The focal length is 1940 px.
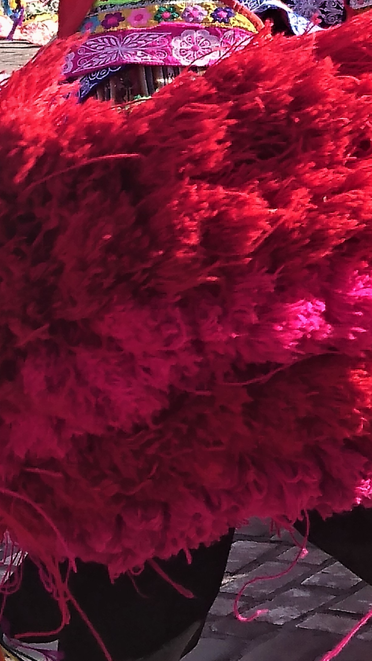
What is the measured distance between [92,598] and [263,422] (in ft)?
1.73

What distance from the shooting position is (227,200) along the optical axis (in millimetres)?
3059

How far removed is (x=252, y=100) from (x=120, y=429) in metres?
0.58

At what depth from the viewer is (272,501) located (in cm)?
327

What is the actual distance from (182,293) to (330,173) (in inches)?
12.2

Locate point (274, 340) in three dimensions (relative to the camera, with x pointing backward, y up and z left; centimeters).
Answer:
(-311, -2, -14)

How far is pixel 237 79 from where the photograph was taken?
3.19 metres

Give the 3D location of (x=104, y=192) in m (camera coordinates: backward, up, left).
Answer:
(-3.06, 0.22, 0.13)

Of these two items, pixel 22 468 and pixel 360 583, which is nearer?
pixel 22 468

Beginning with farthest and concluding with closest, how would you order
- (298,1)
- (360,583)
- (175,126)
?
(298,1) > (360,583) > (175,126)

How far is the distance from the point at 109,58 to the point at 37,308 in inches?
45.2

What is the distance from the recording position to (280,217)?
3.07m

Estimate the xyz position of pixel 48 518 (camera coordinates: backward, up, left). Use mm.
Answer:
(-3179, -304, 223)

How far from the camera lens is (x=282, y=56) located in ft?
10.5

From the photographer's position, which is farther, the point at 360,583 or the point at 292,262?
the point at 360,583

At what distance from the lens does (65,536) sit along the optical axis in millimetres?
3217

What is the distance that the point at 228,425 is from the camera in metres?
3.16

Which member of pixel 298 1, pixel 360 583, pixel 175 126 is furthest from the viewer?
pixel 298 1

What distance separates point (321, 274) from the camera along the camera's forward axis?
10.3 ft

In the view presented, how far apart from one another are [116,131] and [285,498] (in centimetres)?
68

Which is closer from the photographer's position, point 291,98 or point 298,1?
point 291,98

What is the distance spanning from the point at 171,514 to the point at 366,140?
0.70m

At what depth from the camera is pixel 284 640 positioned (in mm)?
4572
